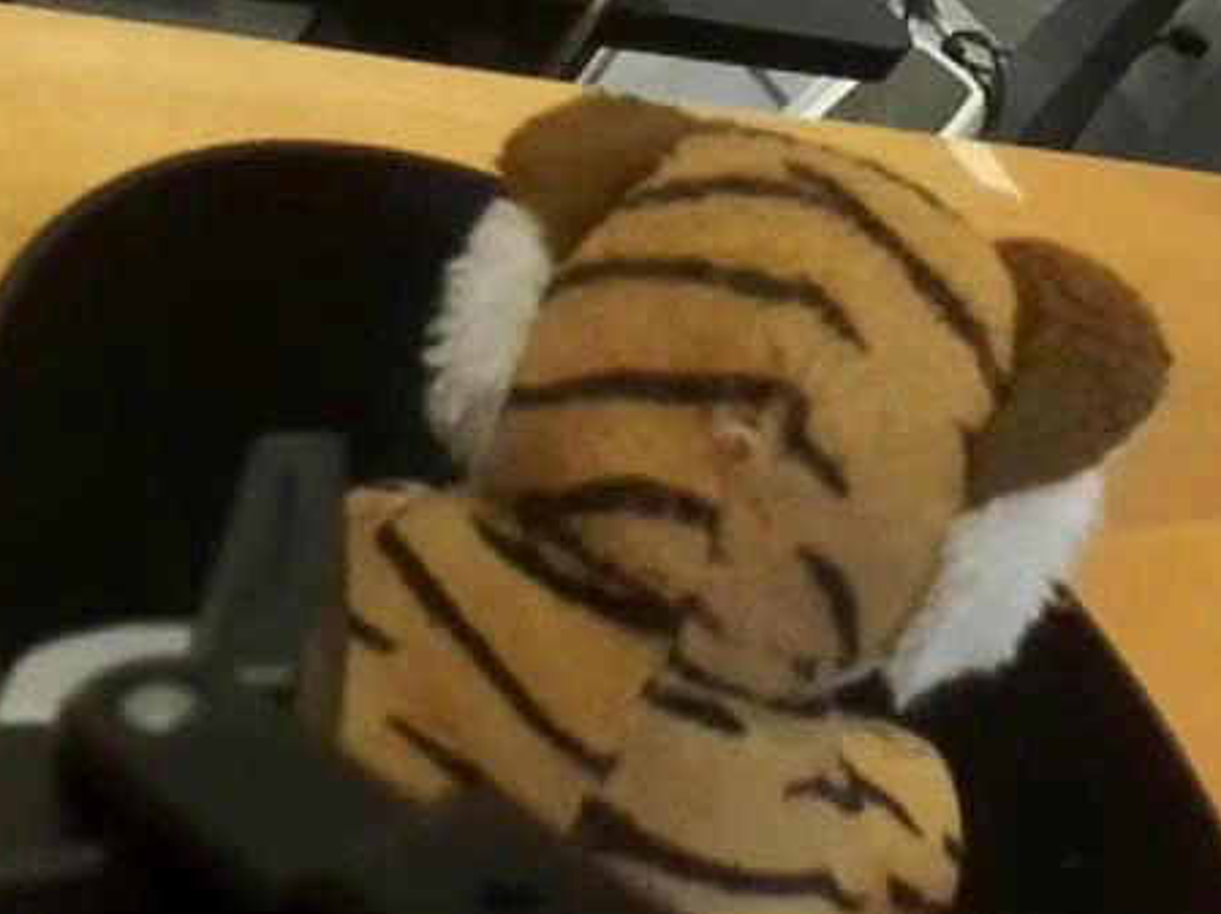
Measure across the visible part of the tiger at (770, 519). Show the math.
True size ≈ 6.6 cm
Opposite edges: (428, 378), (1034, 629)
Apparent size = sqrt((1034 - 428)^2 + (629 - 378)^2) = 656 px
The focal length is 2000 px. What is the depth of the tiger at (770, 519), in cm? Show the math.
Distance = focal length * true size / apparent size = 2000 * 6.6 / 656 = 20.1 cm
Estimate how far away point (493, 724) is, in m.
0.189
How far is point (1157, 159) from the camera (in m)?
2.143
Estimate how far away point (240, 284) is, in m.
0.249
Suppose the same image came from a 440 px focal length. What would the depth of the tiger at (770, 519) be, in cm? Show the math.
Distance = focal length * true size / apparent size = 440 * 6.6 / 656 = 4.4 cm
